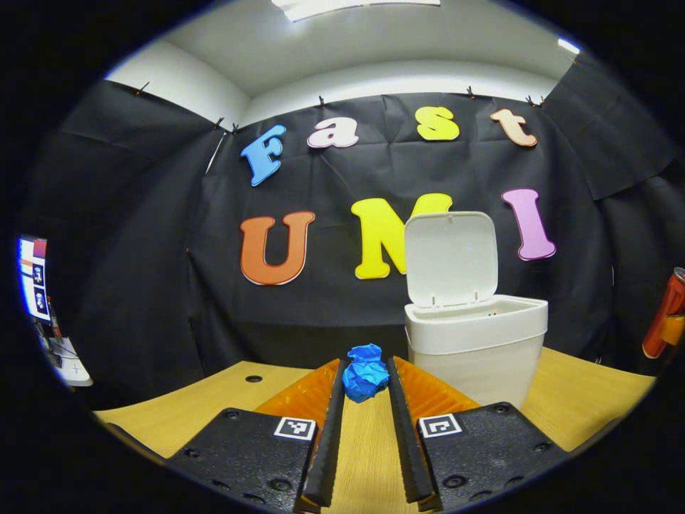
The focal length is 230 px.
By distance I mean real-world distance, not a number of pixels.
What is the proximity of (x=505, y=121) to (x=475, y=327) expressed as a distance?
1095mm

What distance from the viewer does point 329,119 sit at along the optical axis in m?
0.84

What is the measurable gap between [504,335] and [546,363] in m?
0.50

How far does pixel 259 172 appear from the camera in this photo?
0.83 metres

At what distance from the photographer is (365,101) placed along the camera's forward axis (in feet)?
2.75

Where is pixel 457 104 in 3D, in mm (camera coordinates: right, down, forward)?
(537, -874, 779)

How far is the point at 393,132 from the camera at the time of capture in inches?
31.26

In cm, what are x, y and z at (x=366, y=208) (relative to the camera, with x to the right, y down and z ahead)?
(7.8, -18.7, 74.6)

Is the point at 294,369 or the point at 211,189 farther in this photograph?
the point at 211,189

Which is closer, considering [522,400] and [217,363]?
[522,400]

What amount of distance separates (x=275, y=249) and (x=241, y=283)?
0.601ft

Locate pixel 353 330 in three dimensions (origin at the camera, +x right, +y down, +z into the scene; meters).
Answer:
(0.030, 0.253, 0.662)

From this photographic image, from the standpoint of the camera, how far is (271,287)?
28.94 inches

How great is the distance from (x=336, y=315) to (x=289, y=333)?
0.17 meters

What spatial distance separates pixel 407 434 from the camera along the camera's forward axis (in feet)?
0.18

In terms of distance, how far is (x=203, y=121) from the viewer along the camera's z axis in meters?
0.80

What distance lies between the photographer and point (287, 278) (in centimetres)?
73.8

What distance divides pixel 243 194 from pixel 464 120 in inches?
40.79

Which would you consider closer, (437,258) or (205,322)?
(437,258)

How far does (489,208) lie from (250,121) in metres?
1.22

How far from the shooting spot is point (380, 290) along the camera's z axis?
686mm

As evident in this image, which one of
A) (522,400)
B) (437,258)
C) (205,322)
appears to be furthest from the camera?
(205,322)

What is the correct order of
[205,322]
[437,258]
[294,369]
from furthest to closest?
[205,322]
[294,369]
[437,258]
